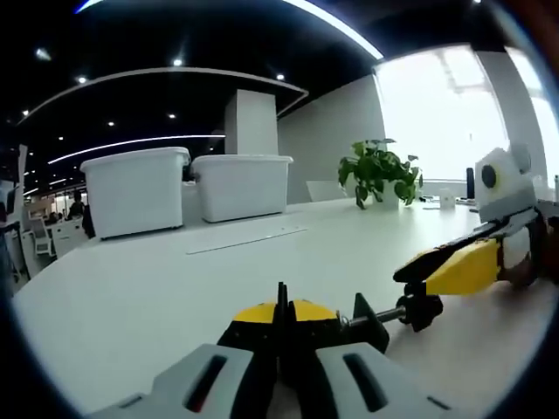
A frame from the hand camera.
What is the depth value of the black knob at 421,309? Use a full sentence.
The black knob at 421,309 appears at a camera distance of 0.08 m.

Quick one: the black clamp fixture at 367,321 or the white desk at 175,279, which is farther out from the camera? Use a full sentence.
Between the white desk at 175,279 and the black clamp fixture at 367,321, the greater distance from the camera belongs to the white desk.

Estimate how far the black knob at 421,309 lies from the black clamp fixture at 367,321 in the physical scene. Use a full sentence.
The estimated distance from the black knob at 421,309 to the black clamp fixture at 367,321 is 0.04 m.

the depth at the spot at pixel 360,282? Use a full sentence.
The range from the camera to the spot at pixel 360,282 is 0.18 m.

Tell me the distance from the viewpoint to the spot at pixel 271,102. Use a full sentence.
The depth of the spot at pixel 271,102 is 2.91 m.

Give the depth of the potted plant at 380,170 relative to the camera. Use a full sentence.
Relative to the camera, the potted plant at 380,170 sits at a depth of 0.69 m.

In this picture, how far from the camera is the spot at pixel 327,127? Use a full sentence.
The image puts the spot at pixel 327,127 at a depth of 3.00 m.

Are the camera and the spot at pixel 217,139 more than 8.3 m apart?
no

